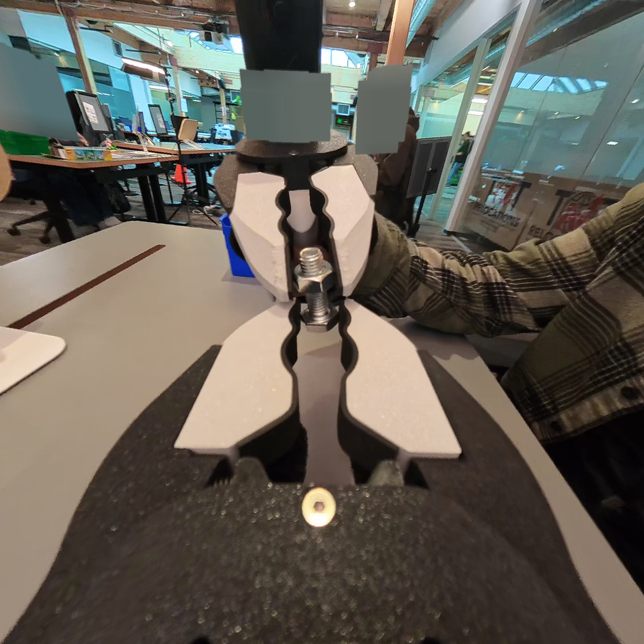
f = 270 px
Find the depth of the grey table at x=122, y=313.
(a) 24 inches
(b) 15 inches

(b)

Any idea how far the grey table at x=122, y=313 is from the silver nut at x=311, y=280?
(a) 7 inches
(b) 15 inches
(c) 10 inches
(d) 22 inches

(b)

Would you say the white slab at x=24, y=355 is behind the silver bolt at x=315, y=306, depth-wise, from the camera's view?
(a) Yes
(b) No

(a)

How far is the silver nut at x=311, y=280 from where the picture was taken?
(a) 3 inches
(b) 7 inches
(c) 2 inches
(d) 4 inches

(d)

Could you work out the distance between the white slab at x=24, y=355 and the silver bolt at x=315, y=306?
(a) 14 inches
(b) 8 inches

(a)

